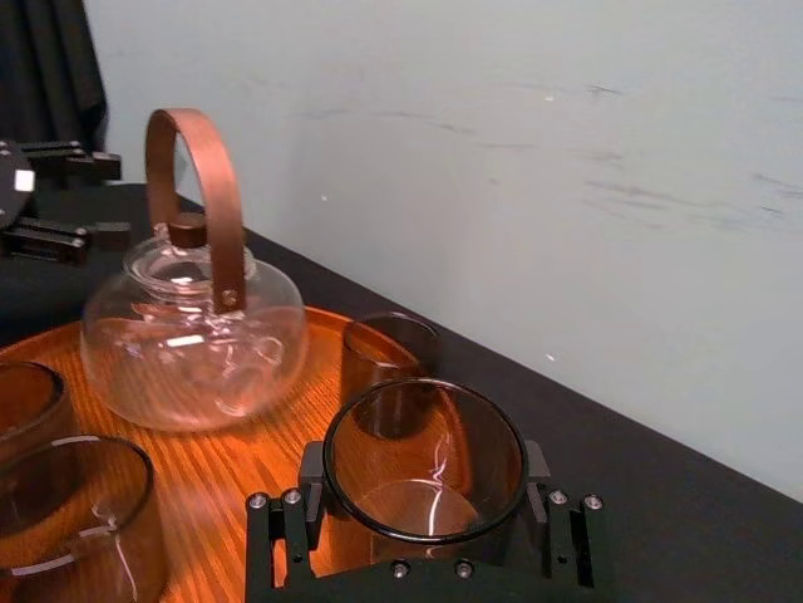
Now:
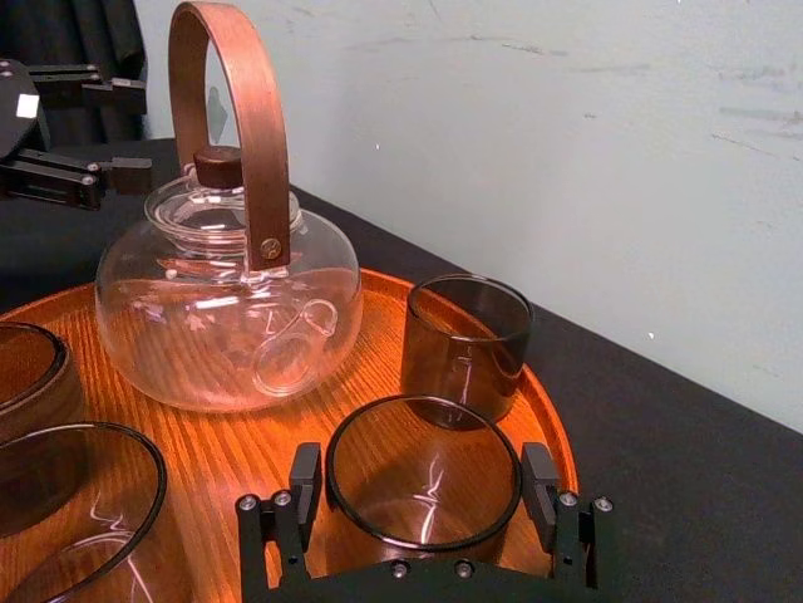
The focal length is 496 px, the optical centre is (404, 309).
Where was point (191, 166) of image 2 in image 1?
[161, 227]
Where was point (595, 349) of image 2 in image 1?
[506, 371]
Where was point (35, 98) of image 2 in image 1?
[30, 173]
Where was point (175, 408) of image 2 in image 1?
[148, 429]
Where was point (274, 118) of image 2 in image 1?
[232, 199]
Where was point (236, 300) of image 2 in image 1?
[201, 338]
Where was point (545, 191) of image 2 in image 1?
[463, 240]
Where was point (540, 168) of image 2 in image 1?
[458, 221]
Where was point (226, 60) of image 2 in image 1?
[194, 155]
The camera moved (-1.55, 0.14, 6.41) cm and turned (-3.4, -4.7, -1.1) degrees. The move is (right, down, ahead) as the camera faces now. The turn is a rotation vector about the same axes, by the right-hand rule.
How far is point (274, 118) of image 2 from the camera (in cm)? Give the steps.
In image 1: (232, 199)
Lens distortion: small
Without the rotation = (232, 199) rotated by (3.4, 4.7, 1.1) degrees = (277, 168)
Shift in y = 168 - 118 = 50 px
Pixels from centre = 168 - 309 = -141 px
Depth = (focal length * move down - pixels from centre * move ahead) / shift = (496 * 0.14 - (-141) * 6.41) / 50 = (69.44 - (-903.81)) / 50 = 973.25 / 50 = 19.5 cm
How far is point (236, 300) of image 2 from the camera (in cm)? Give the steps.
In image 1: (201, 338)
Lens distortion: small
Without the rotation = (201, 338) rotated by (3.4, 4.7, 1.1) degrees = (247, 305)
Shift in x = 247 - 236 = 11 px
Pixels from centre = 247 - 404 = -157 px
Depth = (focal length * move right - pixels from centre * move ahead) / shift = (496 * (-1.55) - (-157) * 6.41) / 11 = (-768.8 - (-1006.37)) / 11 = 237.57 / 11 = 21.6 cm
